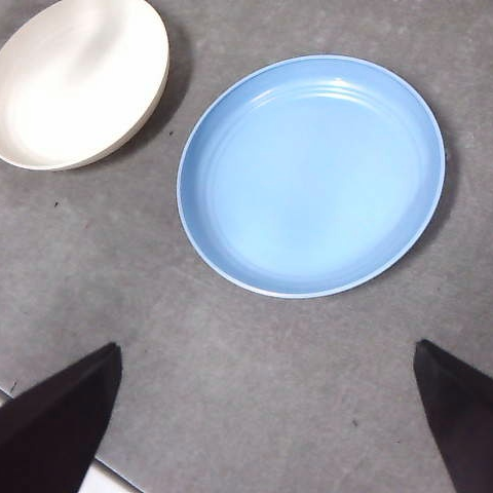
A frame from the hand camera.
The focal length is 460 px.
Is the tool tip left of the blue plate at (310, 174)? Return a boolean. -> true
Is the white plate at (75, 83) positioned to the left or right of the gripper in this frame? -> I'm going with left.
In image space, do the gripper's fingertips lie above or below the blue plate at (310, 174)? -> In the image, the gripper's fingertips are below the blue plate at (310, 174).
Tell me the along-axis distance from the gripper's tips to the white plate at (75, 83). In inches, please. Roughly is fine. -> It's 15 inches.
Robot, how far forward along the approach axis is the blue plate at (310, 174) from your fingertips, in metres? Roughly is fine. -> 0.25 metres or so.
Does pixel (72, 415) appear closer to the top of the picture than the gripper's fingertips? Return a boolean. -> False.
